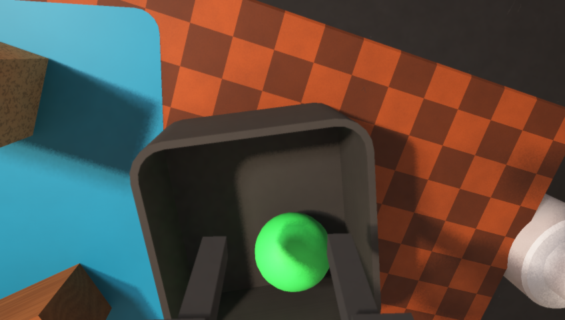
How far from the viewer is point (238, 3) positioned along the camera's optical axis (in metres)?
0.250

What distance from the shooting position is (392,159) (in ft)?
0.958

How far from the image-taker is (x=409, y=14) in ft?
3.406

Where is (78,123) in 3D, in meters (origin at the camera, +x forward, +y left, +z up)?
(0.261, 0.145, 0.026)

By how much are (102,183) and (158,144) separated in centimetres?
10.4

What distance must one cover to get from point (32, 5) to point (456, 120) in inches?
12.24

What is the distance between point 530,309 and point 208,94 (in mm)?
1604

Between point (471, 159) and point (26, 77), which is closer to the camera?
point (26, 77)

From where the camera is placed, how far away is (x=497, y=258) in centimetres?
32.8

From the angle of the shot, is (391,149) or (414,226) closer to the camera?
(391,149)

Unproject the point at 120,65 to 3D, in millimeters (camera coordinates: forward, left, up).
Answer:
(253, 112, 65)

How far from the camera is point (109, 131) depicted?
0.868ft

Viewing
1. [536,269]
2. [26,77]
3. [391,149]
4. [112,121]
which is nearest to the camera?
[26,77]

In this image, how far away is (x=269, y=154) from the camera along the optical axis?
278 millimetres

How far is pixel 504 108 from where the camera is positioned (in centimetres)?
28.9

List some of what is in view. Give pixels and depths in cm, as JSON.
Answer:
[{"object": "ball", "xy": [292, 252], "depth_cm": 24.3}, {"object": "bin", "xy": [251, 197], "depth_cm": 28.6}]

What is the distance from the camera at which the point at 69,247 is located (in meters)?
0.286

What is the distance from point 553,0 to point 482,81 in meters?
1.087
